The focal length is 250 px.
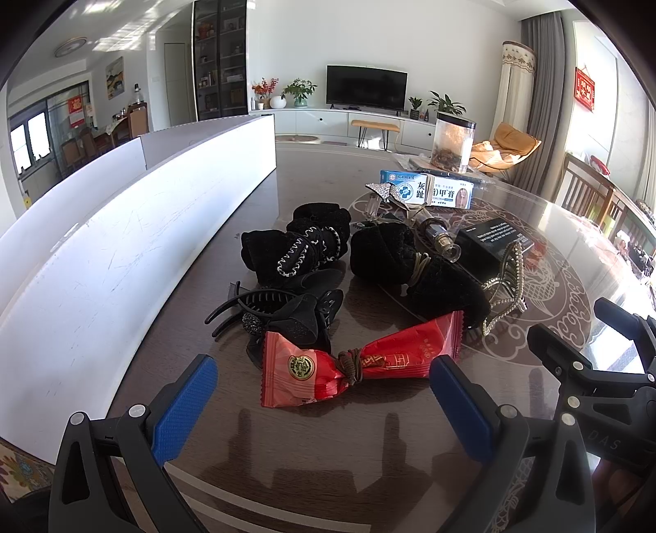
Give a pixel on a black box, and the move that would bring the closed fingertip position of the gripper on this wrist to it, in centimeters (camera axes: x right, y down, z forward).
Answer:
[492, 238], offset (16.8, -8.0, 7.4)

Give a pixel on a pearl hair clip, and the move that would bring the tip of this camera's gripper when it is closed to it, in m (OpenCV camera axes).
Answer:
[506,283], offset (0.144, -0.036, 0.028)

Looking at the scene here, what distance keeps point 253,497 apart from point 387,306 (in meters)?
0.157

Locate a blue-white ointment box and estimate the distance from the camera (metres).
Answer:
(427,191), 0.296 metres

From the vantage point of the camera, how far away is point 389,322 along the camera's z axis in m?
0.176

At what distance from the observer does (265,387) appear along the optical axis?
129 mm

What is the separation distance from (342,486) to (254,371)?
86 millimetres

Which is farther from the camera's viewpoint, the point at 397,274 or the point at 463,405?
the point at 397,274

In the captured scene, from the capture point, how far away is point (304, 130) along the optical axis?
8.092ft

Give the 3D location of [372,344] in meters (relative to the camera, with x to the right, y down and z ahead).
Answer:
(0.028, 0.034, 0.137)

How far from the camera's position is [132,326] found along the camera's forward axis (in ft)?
0.461

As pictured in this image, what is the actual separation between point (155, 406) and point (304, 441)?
0.082 meters

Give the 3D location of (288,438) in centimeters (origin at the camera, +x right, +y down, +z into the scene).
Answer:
(-1.8, 8.3, 11.7)

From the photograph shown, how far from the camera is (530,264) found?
237 mm

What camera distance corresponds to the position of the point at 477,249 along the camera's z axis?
198 mm

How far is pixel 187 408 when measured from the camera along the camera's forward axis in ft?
0.253

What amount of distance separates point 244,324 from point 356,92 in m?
2.960

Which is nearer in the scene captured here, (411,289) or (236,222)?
(411,289)

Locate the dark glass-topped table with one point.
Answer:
(328, 472)

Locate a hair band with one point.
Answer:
[361, 365]

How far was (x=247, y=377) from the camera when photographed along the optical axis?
143 mm

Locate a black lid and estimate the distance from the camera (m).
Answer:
(456, 120), 0.355 m

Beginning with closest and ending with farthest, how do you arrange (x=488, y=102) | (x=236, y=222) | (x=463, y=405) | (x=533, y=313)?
(x=463, y=405), (x=533, y=313), (x=236, y=222), (x=488, y=102)
